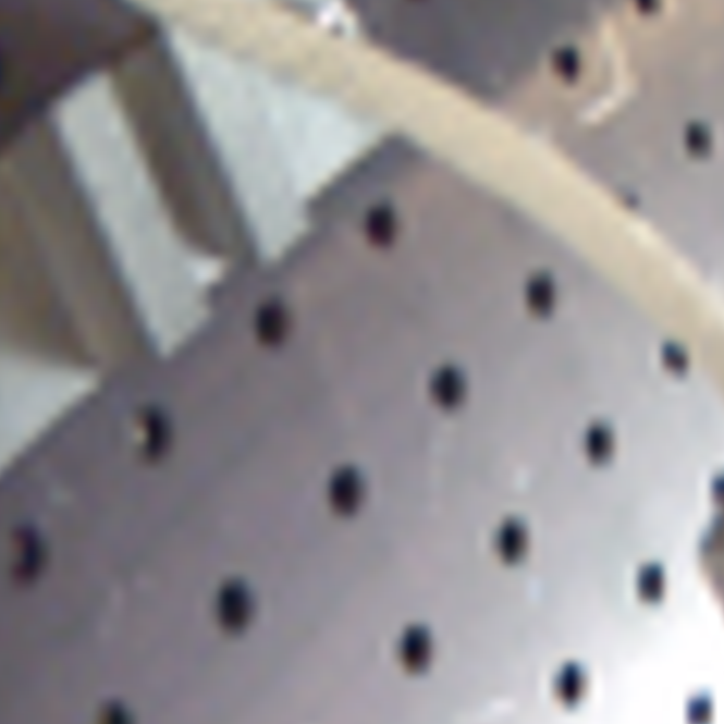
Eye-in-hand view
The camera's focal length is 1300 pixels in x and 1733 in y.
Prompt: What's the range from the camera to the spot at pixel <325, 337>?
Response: 21.2 cm

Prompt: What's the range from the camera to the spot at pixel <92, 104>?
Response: 16.4 cm

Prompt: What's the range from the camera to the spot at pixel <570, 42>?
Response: 24.1 cm

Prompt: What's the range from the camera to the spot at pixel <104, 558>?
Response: 19.1 cm

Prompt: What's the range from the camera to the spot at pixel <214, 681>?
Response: 19.9 cm

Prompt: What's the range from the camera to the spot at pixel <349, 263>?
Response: 21.5 cm

